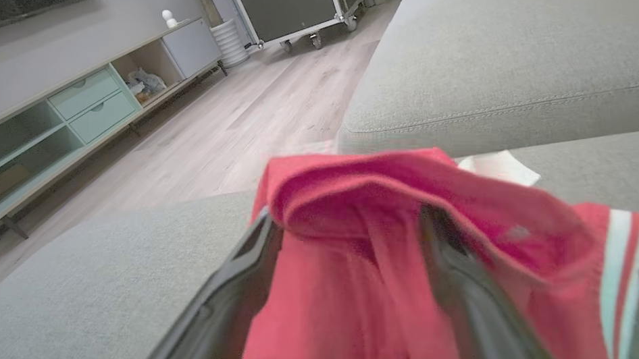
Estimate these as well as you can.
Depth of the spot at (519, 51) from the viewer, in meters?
0.433 meters

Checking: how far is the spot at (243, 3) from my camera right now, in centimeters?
242.3 centimeters

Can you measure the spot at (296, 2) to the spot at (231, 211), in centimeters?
232.7 centimeters

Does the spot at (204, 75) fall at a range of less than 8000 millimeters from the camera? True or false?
True

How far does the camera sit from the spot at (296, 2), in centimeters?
231.8 centimeters

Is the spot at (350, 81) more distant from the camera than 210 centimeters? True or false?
False

